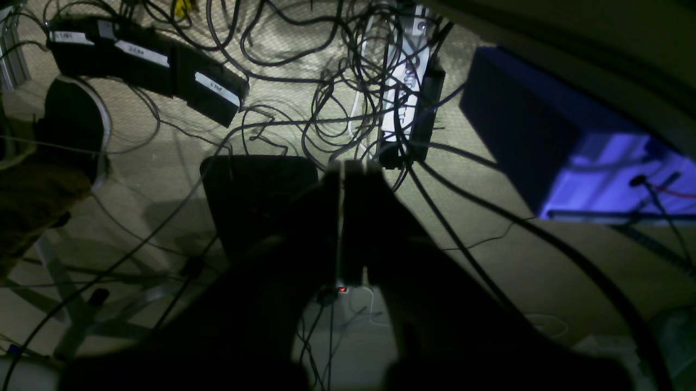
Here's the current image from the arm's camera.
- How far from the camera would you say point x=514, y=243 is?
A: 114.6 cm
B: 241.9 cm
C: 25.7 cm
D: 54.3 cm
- D
